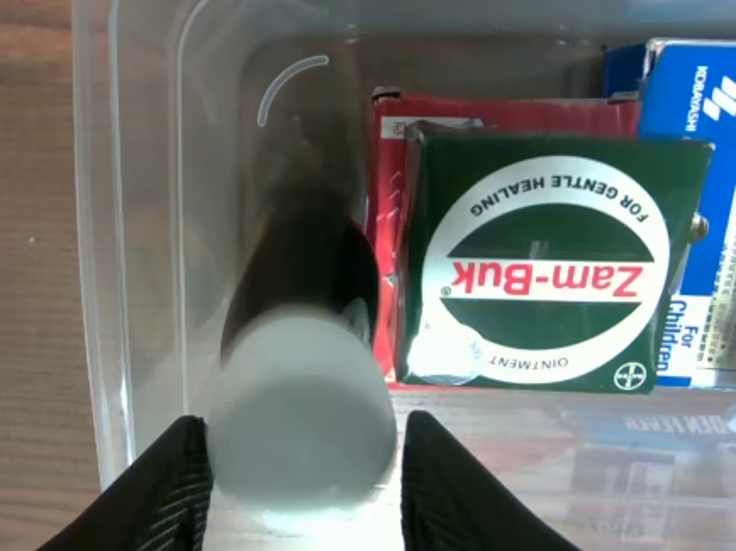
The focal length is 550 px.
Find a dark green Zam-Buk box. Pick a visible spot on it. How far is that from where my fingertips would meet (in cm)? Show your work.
Where the fingertips would meet: pixel (287, 442), depth ≈ 9.5 cm
Dark green Zam-Buk box: pixel (550, 221), depth ≈ 11.9 cm
Ahead = object depth − fingertip depth = 11.9 − 9.5 = 2.4 cm
Right of the fingertips ≈ 5.7 cm
Down from the fingertips ≈ -3.9 cm
Distance = √(ahead² + right² + down²) = √(2.4² + 5.7² + (-3.9)²) = 7.3 cm
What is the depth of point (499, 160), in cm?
11.8
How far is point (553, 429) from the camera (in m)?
0.20
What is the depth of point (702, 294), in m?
0.16
